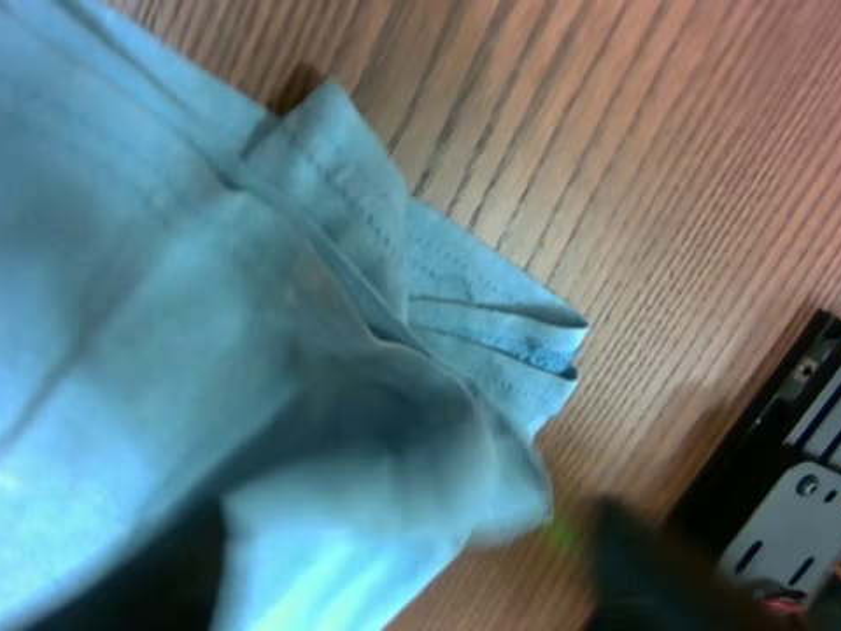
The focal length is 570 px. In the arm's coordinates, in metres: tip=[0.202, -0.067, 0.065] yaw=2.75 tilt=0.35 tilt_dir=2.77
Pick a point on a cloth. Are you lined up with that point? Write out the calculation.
Cloth: at (179, 318)
Going straight down, the gripper lands at: (321, 341)
Error right in the picture ≈ -0.036 m
Error up in the picture ≈ 0.010 m
Picture right, in the arm's axes = (cos(yaw), sin(yaw)) = (cos(2.75), sin(2.75)) = (-0.924, 0.382)
Picture up, in the arm's axes = (-sin(yaw), cos(yaw)) = (-0.382, -0.924)
Move = error right * picture right + error up * picture up = -0.036 * (-0.924, 0.382) + 0.010 * (-0.382, -0.924) = (0.029, -0.023) m
New position = tip + move = (0.202, -0.067) + (0.029, -0.023) = (0.231, -0.090) m
Length of the move = sqrt(0.029^2 + (-0.023)^2) = 0.037 m
Lined up (within 0.02 m)? 0.037 >= 0.02, so no
